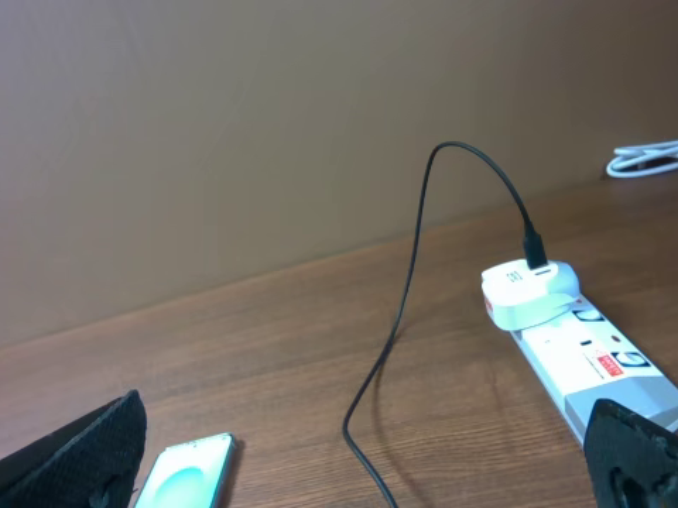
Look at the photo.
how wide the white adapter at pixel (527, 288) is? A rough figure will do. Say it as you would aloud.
Seven centimetres
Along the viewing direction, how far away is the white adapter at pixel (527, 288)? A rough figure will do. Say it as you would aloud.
Thirty-four centimetres
